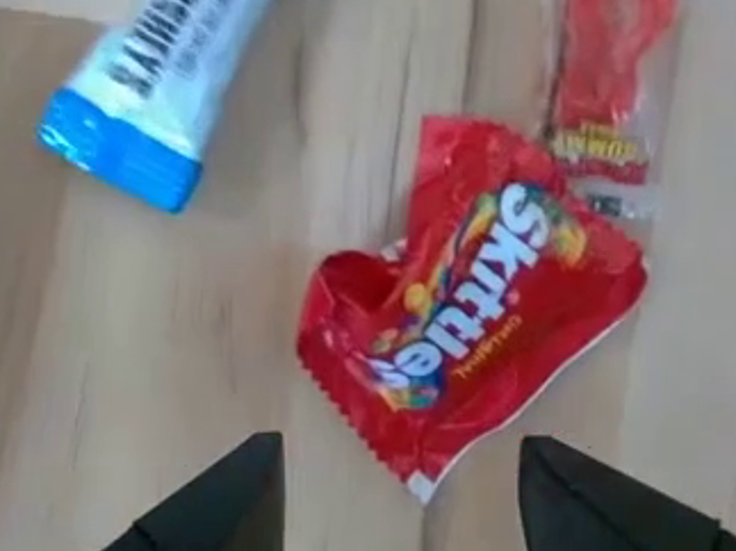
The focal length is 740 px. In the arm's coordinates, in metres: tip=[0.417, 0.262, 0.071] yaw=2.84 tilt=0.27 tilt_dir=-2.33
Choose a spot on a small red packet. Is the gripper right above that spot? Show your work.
Small red packet: pixel (440, 331)
Spot straight below the gripper: (354, 393)
Offset right in the image ≈ 0.017 m
Offset up in the image ≈ 0.015 m
Image right, in the arm's axes = (cos(yaw), sin(yaw)) = (cos(2.84), sin(2.84)) = (-0.955, 0.297)
Image up, in the arm's axes = (-sin(yaw), cos(yaw)) = (-0.297, -0.955)
Move = offset right × image right + offset up × image up = 0.017 × (-0.955, 0.297) + 0.015 × (-0.297, -0.955) = (-0.021, -0.009) m
New position = tip + move = (0.417, 0.262) + (-0.021, -0.009) = (0.396, 0.253) m
Distance to move = √((-0.021)² + (-0.009)²) = 0.023 m
Lined up (within 0.02 m)? 0.023 ≥ 0.02, so no
